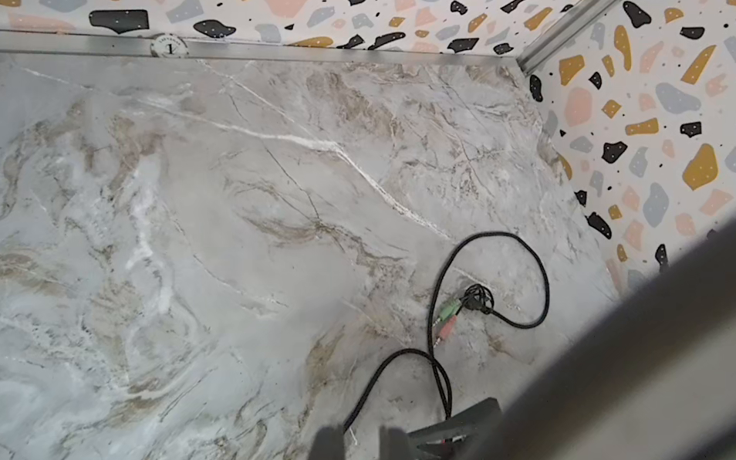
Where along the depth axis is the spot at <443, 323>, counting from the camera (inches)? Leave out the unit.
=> 24.1
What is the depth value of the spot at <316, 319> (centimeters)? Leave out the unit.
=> 53.4
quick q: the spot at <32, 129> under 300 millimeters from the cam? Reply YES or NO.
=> NO
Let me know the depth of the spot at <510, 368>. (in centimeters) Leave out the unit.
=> 64.1
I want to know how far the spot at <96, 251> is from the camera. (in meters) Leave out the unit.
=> 0.451
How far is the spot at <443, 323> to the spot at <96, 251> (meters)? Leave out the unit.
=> 0.366
